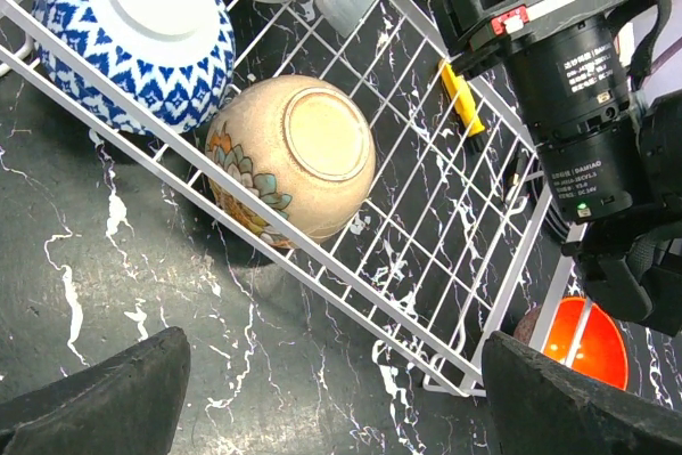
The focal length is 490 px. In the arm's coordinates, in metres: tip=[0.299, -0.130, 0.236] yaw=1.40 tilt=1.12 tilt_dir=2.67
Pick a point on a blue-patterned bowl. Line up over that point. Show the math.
Blue-patterned bowl: at (157, 42)
Where the gripper would land: (170, 348)
Gap right in the image: about -0.037 m
Gap up in the image: about 0.160 m
Image right, in the arm's axes = (cos(yaw), sin(yaw)) = (cos(1.40), sin(1.40)) = (0.170, 0.985)
Image up, in the arm's axes = (-sin(yaw), cos(yaw)) = (-0.985, 0.170)
Move = gap right * image right + gap up * image up = -0.037 * (0.170, 0.985) + 0.160 * (-0.985, 0.170) = (-0.164, -0.009) m
Goal = tip + move = (0.299, -0.130) + (-0.164, -0.009) = (0.135, -0.139) m
Distance to move = sqrt((-0.164)^2 + (-0.009)^2) = 0.164 m
Lined up before the move (within 0.02 m)? 0.164 >= 0.02, so no
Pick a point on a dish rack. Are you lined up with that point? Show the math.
Dish rack: at (419, 268)
Where the gripper would land: (170, 348)
Gap right in the image: about 0.217 m
Gap up in the image: about 0.075 m
Image right, in the arm's axes = (cos(yaw), sin(yaw)) = (cos(1.40), sin(1.40)) = (0.170, 0.985)
Image up, in the arm's axes = (-sin(yaw), cos(yaw)) = (-0.985, 0.170)
Move = gap right * image right + gap up * image up = 0.217 * (0.170, 0.985) + 0.075 * (-0.985, 0.170) = (-0.037, 0.226) m
Goal = tip + move = (0.299, -0.130) + (-0.037, 0.226) = (0.262, 0.096) m
Distance to move = sqrt((-0.037)^2 + 0.226^2) = 0.229 m
Lined up (within 0.02 m)? 0.229 >= 0.02, so no
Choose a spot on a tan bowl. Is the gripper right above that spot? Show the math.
Tan bowl: at (288, 137)
Where the gripper would land: (170, 348)
Gap right in the image: about 0.035 m
Gap up in the image: about 0.119 m
Image right, in the arm's axes = (cos(yaw), sin(yaw)) = (cos(1.40), sin(1.40)) = (0.170, 0.985)
Image up, in the arm's axes = (-sin(yaw), cos(yaw)) = (-0.985, 0.170)
Move = gap right * image right + gap up * image up = 0.035 * (0.170, 0.985) + 0.119 * (-0.985, 0.170) = (-0.111, 0.055) m
Goal = tip + move = (0.299, -0.130) + (-0.111, 0.055) = (0.188, -0.075) m
Distance to move = sqrt((-0.111)^2 + 0.055^2) = 0.124 m
Lined up (within 0.02 m)? 0.124 >= 0.02, so no
